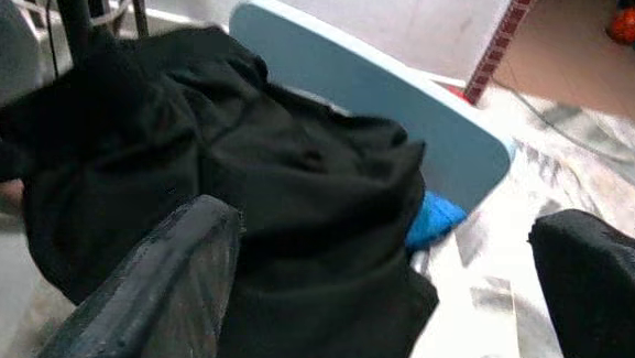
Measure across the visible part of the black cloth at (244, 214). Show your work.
Actual size ≈ 32.6 cm
Endpoints: (17, 101), (433, 309)
Apparent size = sqrt((433 - 17)^2 + (309 - 101)^2) = 465 px
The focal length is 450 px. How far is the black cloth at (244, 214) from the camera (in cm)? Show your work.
Depth = focal length * actual size / apparent size = 450 * 32.6 / 465 = 31.5 cm
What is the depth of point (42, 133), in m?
0.29
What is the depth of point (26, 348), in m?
0.76
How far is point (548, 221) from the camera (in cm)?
9.2
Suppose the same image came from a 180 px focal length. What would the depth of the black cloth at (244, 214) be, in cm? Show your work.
Depth = focal length * actual size / apparent size = 180 * 32.6 / 465 = 12.6 cm
